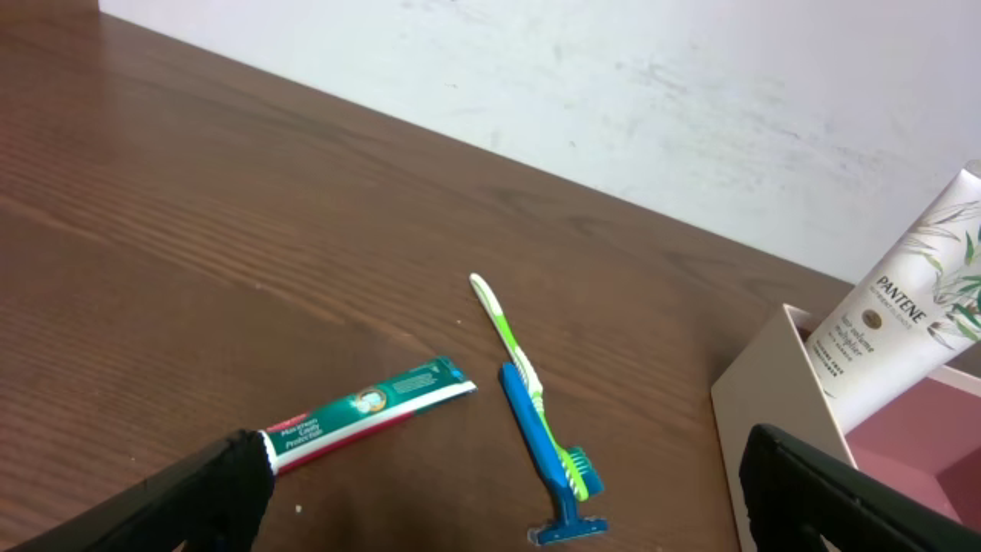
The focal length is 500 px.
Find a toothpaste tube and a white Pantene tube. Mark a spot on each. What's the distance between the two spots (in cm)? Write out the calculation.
Toothpaste tube: at (322, 430), depth ≈ 23.7 cm
White Pantene tube: at (905, 322), depth ≈ 24.9 cm
Offset across the image ≈ 29.4 cm
Depth offset = 24.9 - 23.7 = 1.2 cm
Straight-line distance = sqrt(offset across the image^2 + depth offset^2) = sqrt(29.4^2 + 1.2^2) = 29.4 cm
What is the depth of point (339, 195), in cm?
43.3
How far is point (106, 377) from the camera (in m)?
0.245
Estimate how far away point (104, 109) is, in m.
0.424
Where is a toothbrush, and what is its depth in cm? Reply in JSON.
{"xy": [580, 474], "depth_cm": 27.2}
